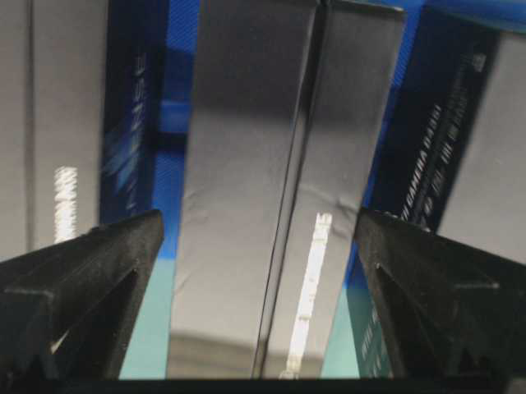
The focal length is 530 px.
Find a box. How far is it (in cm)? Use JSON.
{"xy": [362, 33], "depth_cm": 13.8}
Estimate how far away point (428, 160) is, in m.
0.179
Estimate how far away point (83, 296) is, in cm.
10.6
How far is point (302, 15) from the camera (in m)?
0.135
